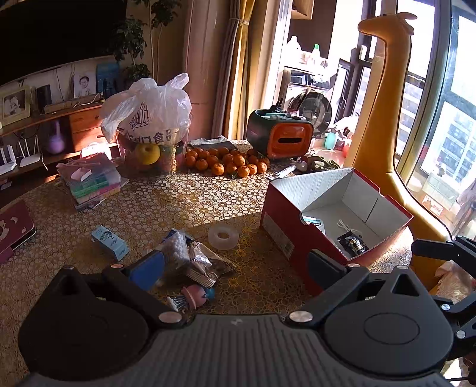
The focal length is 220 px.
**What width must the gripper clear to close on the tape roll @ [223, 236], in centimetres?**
Best guess: 5.9 centimetres.

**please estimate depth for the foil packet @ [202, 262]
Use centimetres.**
Close to 32.1 centimetres.

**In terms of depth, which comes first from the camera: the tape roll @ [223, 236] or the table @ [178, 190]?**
The tape roll is closest.

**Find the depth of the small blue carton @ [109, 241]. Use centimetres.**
It's about 33.6 centimetres away.

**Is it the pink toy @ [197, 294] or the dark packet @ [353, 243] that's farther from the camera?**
The dark packet lies farther out.

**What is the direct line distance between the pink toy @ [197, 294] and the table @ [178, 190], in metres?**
Looks like 0.302 metres.

